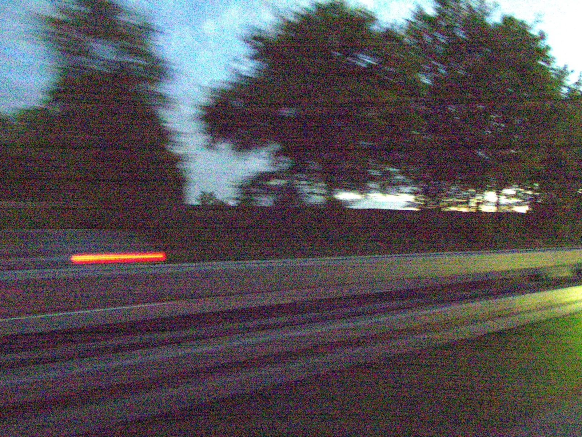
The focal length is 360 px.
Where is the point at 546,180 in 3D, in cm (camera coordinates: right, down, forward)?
(2142, -307, 3052)

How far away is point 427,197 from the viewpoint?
24.7m

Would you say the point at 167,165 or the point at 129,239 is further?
the point at 167,165

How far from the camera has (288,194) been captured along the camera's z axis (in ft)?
61.8

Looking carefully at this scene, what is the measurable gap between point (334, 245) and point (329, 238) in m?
0.49

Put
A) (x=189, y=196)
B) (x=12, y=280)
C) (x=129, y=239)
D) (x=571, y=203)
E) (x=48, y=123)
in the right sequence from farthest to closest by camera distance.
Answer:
1. (x=571, y=203)
2. (x=189, y=196)
3. (x=48, y=123)
4. (x=129, y=239)
5. (x=12, y=280)

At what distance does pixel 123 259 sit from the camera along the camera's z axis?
7.15 meters

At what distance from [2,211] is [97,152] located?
4611mm

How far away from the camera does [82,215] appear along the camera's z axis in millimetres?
13119

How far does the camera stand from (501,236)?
2912 centimetres

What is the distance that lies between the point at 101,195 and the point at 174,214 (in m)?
3.10

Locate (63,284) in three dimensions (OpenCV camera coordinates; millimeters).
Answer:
(-4239, 1189, 6594)

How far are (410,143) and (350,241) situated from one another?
721cm

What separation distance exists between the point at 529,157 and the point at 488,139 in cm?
276

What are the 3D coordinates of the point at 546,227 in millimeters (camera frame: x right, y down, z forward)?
(24246, 781, 34471)

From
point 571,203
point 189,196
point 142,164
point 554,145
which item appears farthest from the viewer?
point 571,203

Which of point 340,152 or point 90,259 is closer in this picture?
point 90,259

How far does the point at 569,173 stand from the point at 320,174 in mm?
24581

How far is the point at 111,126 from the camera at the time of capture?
13998 millimetres

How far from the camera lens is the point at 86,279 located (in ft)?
22.3

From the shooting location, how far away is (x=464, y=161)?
24828mm

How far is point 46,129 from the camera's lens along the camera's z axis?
44.9 feet
